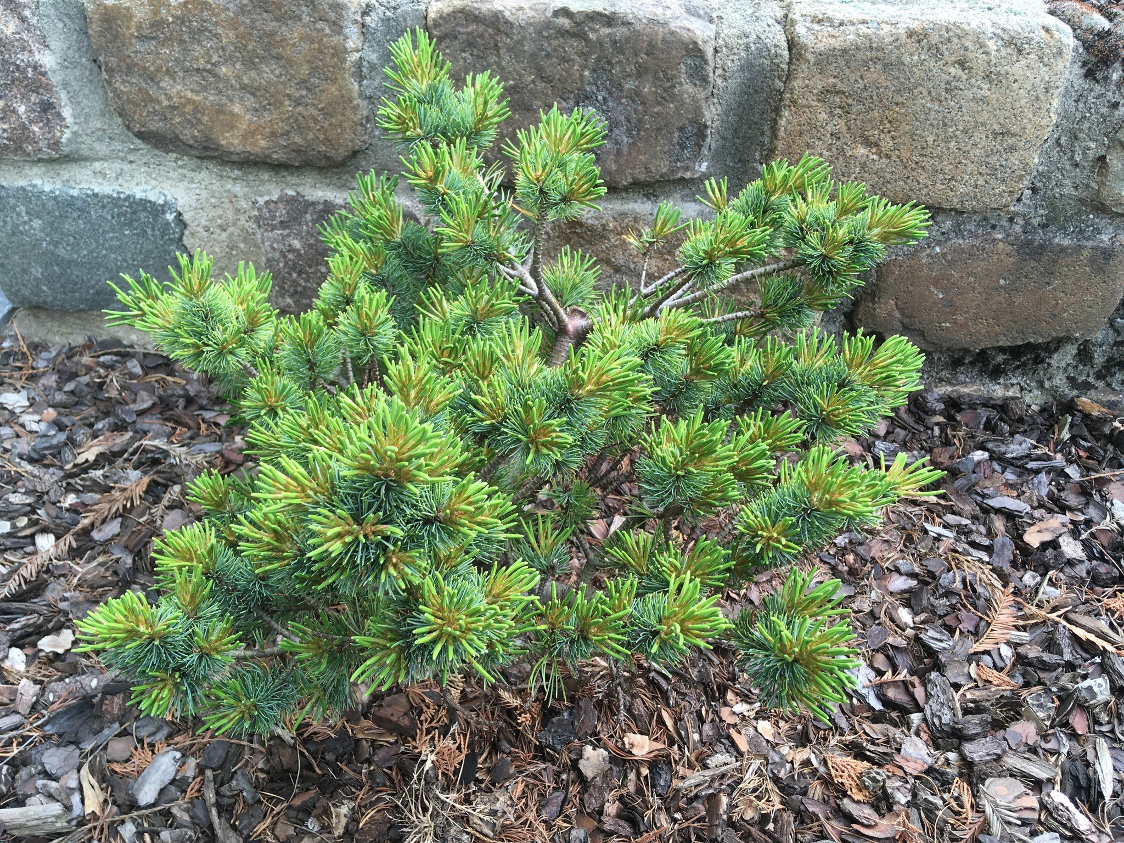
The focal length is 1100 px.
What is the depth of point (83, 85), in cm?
108.0
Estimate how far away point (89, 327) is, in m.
1.228
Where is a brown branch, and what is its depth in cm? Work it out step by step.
Location: (735, 281)
Endpoints: (663, 307), (797, 260)
Apparent span = sqrt((797 - 663)^2 + (307 - 260)^2) = 142 px
True span: about 10.5 cm
Distance from the camera = focal length * true span / apparent span = 1100 * 10.5 / 142 = 81.3 cm
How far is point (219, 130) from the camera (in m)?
1.072
